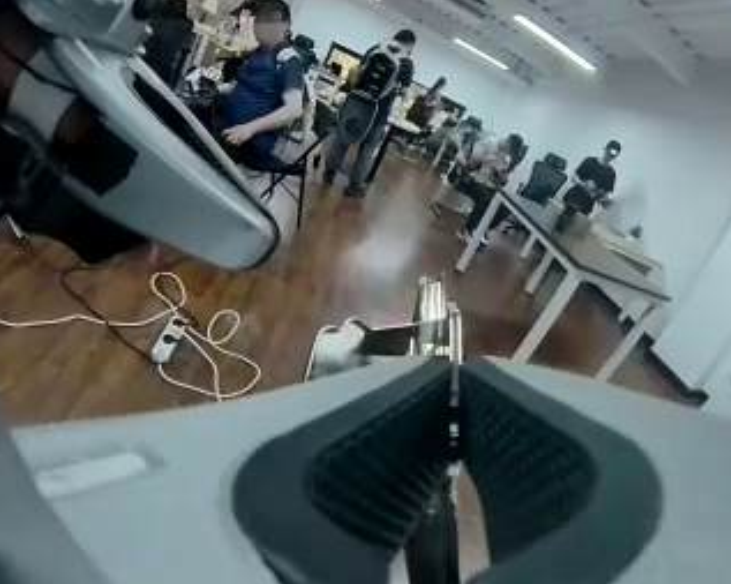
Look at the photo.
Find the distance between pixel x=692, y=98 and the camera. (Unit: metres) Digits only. 2.28
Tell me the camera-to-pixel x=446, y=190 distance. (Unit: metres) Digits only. 4.90
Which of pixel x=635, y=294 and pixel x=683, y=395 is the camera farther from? pixel x=683, y=395
